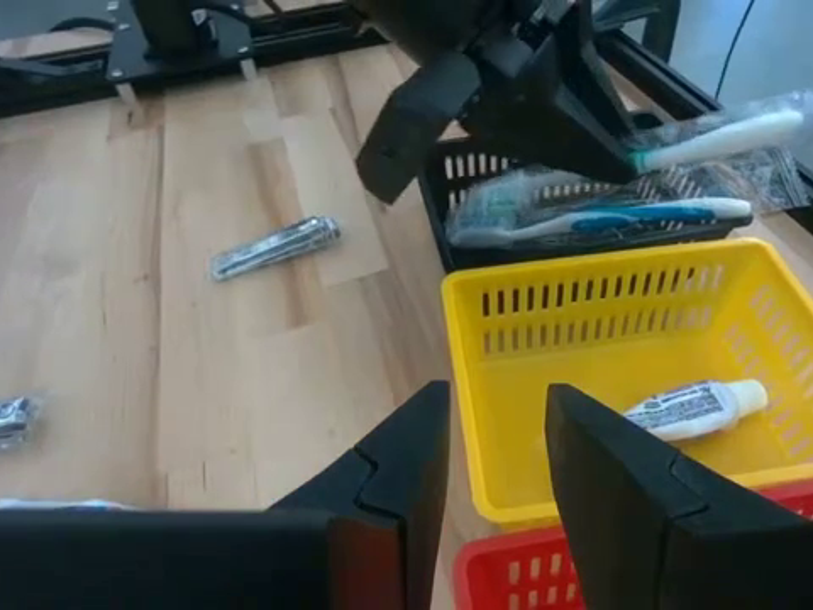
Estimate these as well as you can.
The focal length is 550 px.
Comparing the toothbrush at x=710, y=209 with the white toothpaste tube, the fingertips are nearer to the white toothpaste tube.
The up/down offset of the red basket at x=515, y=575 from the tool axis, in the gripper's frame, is 89 millimetres down.
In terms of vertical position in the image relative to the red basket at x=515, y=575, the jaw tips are further up.
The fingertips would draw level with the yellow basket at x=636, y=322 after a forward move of 160 millimetres.
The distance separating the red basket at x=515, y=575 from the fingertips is 98 millimetres.
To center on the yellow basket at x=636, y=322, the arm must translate right.
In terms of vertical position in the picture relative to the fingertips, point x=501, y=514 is further down.
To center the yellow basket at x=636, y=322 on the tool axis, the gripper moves 79 millimetres right and 48 millimetres down.
